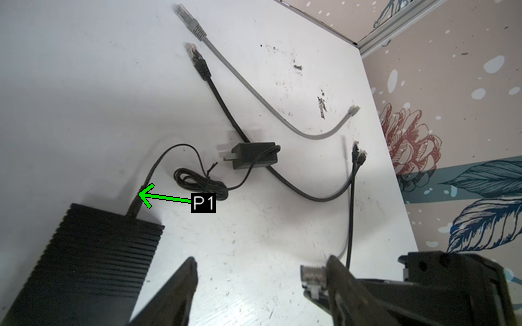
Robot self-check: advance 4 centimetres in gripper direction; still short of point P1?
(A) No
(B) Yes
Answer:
B
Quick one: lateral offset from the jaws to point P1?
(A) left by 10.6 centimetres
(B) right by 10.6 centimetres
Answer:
A
